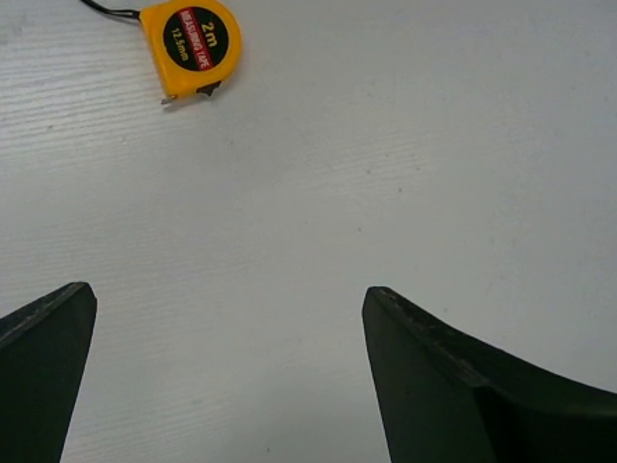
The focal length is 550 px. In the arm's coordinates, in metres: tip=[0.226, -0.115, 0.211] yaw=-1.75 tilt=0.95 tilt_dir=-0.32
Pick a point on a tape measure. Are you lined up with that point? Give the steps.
Tape measure: at (193, 36)
Going straight down, the gripper lands at: (181, 277)
Gap right in the picture ≈ 0.004 m
Gap up in the picture ≈ 0.145 m
Picture right, in the arm's axes = (cos(yaw), sin(yaw)) = (cos(-1.75), sin(-1.75)) = (-0.178, -0.984)
Picture up, in the arm's axes = (-sin(yaw), cos(yaw)) = (0.984, -0.178)
Move = gap right × picture right + gap up × picture up = 0.004 × (-0.178, -0.984) + 0.145 × (0.984, -0.178) = (0.142, -0.030) m
New position = tip + move = (0.226, -0.115) + (0.142, -0.030) = (0.368, -0.145) m
Length of the move = √(0.142² + (-0.030)²) = 0.145 m
Lined up (within 0.02 m)? 0.145 ≥ 0.02, so no
